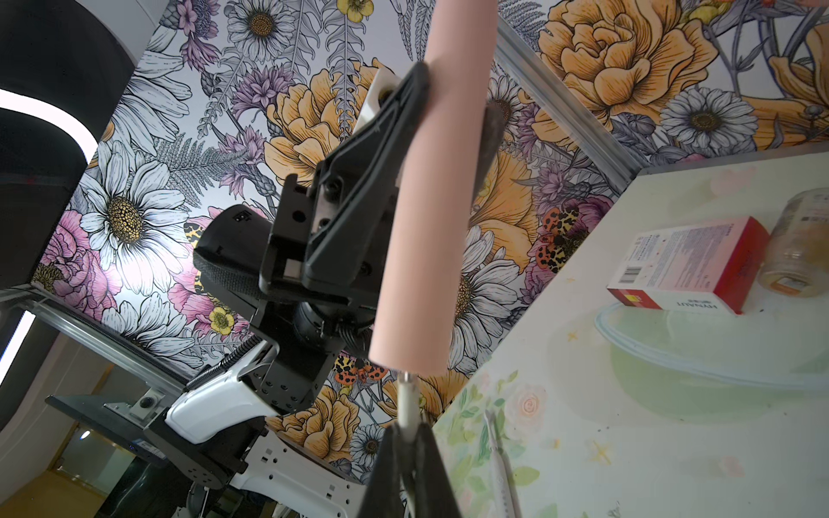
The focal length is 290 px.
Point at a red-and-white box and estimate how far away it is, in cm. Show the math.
Location: (686, 268)
Edge pixels: (686, 310), (689, 225)
Apparent size = √((689 − 686)² + (310 − 225)²) = 85 px
True size ≈ 10.6 cm
Distance = focal length × true size ÷ apparent size = 290 × 10.6 ÷ 85 = 36.2 cm
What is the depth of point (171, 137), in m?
0.631
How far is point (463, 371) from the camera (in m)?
0.747
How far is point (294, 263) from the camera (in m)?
0.142
